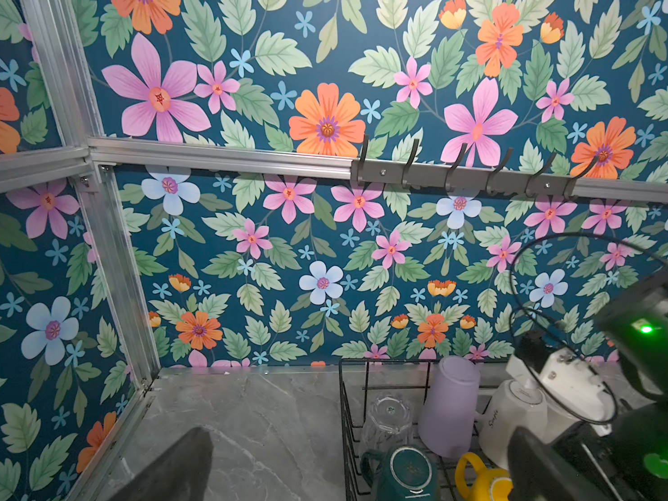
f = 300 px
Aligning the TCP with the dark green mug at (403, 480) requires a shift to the right.
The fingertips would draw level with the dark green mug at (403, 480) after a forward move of 0.131 metres.
